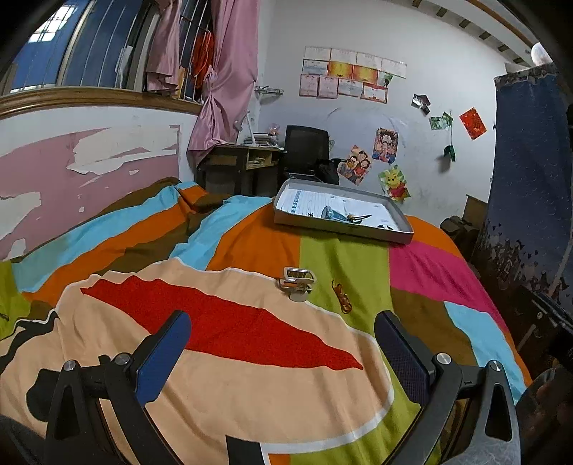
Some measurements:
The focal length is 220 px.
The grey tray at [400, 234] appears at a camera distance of 46.3 centimeters.
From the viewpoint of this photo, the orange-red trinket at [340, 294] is 39.3 centimeters away.
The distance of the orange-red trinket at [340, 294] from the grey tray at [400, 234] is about 21.7 centimeters.
